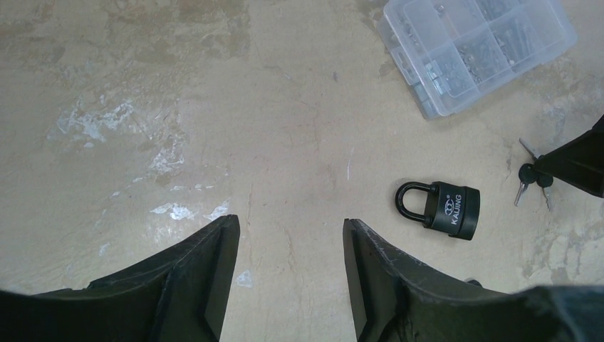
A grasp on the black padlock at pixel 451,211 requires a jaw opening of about 5.0 cm.
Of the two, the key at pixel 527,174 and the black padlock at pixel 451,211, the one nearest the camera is the black padlock.
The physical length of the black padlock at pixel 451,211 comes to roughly 8.8 cm.
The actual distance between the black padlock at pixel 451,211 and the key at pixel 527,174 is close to 13.2 cm.
